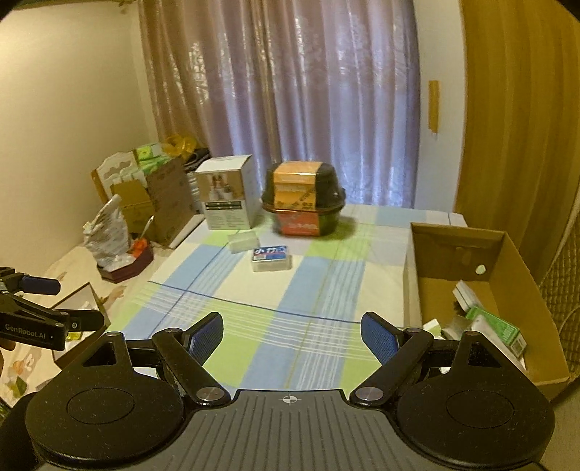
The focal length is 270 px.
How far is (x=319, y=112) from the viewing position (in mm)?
1443

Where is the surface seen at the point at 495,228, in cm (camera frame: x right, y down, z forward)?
(67.2, -7.3, 70.0)

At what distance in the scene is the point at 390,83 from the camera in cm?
120.1

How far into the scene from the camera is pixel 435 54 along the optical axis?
0.737 m

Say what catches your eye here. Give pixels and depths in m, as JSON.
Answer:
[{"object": "green packet", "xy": [498, 328], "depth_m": 0.297}]

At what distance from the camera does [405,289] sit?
1.555 ft

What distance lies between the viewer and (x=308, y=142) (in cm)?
155.3

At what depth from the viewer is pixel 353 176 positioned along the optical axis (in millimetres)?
1612

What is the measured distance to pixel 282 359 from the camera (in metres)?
0.411

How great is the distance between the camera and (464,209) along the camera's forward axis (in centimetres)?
70.8

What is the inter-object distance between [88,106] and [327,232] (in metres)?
1.791

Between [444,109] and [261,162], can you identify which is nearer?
[444,109]

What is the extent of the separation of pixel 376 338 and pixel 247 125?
1677mm

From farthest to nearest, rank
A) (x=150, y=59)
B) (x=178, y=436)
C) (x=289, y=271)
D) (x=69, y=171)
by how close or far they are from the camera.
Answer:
1. (x=150, y=59)
2. (x=69, y=171)
3. (x=289, y=271)
4. (x=178, y=436)

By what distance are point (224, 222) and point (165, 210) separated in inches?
29.46

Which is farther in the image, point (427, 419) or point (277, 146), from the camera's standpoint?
point (277, 146)

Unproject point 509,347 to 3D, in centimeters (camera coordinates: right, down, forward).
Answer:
(30.3, 13.4, 26.6)

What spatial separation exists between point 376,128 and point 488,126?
0.925m
